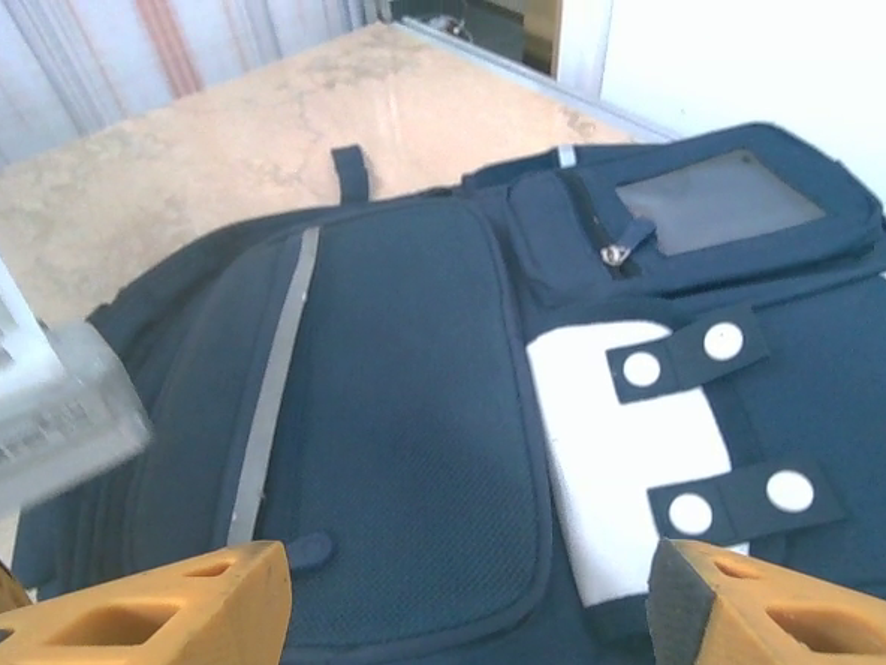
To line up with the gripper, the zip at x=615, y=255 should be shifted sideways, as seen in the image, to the left.
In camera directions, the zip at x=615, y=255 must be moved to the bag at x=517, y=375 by 4.8 centimetres left, 5.5 centimetres down and 3.0 centimetres back.
